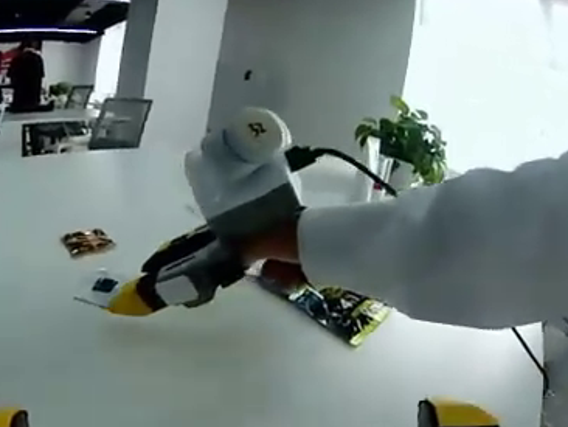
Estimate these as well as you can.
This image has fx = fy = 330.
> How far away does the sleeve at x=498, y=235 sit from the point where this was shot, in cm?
Close to 14.6 centimetres.
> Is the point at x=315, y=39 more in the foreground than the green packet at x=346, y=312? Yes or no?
No
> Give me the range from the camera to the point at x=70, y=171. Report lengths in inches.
Its depth is about 25.3 inches.
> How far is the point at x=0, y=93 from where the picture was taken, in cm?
Roughly 270.6 centimetres.
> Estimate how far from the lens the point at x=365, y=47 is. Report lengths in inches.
It's about 104.8 inches away.
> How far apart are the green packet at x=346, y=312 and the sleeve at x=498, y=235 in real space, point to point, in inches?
9.2 inches
